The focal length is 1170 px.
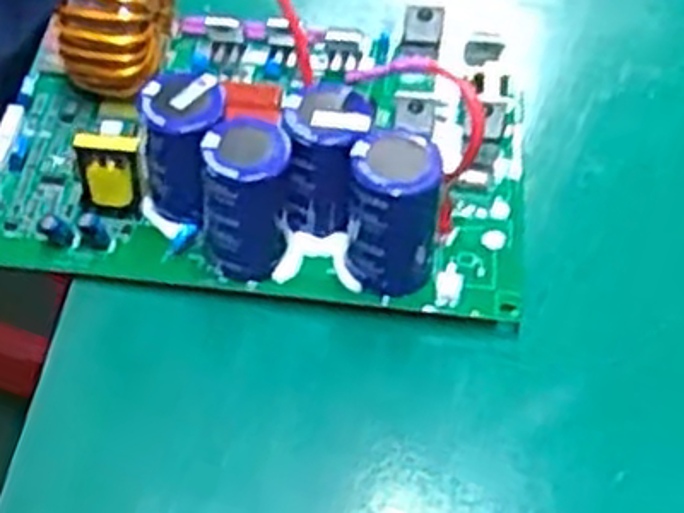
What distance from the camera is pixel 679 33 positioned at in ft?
1.653

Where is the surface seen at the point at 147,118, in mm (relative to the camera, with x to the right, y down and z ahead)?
(-64, -45, 382)

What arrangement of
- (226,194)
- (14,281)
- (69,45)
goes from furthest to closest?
(14,281), (69,45), (226,194)

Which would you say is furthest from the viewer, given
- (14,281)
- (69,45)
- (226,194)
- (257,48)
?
(14,281)

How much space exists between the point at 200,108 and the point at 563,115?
15.6 centimetres

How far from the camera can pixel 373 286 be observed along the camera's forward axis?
40.2 cm

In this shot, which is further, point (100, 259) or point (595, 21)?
point (595, 21)

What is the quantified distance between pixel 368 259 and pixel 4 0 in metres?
0.395

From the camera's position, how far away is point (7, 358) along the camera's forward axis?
3.533 feet

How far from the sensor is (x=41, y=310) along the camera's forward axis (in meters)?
1.039

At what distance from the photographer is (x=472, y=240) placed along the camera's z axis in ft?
1.380

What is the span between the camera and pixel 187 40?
48.9cm

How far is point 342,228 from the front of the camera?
412 millimetres

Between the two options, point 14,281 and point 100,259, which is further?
point 14,281

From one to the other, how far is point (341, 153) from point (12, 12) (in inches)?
15.30

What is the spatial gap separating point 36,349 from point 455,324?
2.402 feet

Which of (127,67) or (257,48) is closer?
(127,67)

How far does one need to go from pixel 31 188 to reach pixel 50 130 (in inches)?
1.20

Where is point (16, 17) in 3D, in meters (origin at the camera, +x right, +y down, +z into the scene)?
(-0.197, -0.145, 0.691)

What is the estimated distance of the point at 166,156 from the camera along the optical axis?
0.385 metres

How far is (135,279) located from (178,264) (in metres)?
0.016

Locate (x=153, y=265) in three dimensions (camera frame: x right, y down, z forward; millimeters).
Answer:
(-66, 3, 407)

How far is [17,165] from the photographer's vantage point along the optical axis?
434 mm
